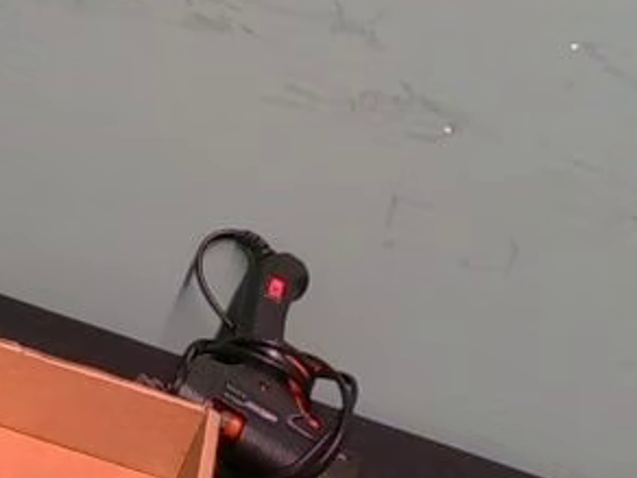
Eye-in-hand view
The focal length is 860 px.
Query: Distance of the point at [5, 62] from the lens in mm? Roughly is fine.
Result: About 393 millimetres.
Query: The point at [590, 441] further away than the point at [271, 55]?
Result: Yes.
Query: Would the point at [511, 424] be more than 1000 millimetres from the camera in this shot?
Result: No.
Query: Now find how far the point at [594, 311] is from the point at [271, 55]. (in mm) Roughly is fine.
Result: About 199 millimetres.
